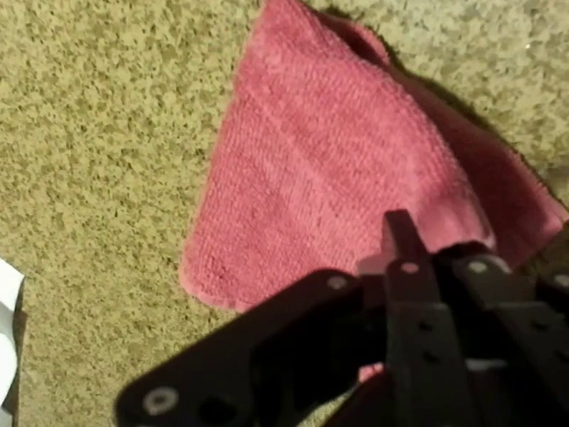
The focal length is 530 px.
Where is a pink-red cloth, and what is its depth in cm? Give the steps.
Pixel: (344, 146)
Endpoints: (219, 135), (528, 258)
Size in the image = √((528 - 219)² + (258 - 135)²) = 333 px
True size ≈ 14.7 cm
Distance = focal length · true size / size in the image = 530 · 14.7 / 333 = 23.4 cm
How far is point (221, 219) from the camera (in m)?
0.261
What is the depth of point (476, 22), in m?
0.198
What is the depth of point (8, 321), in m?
0.398
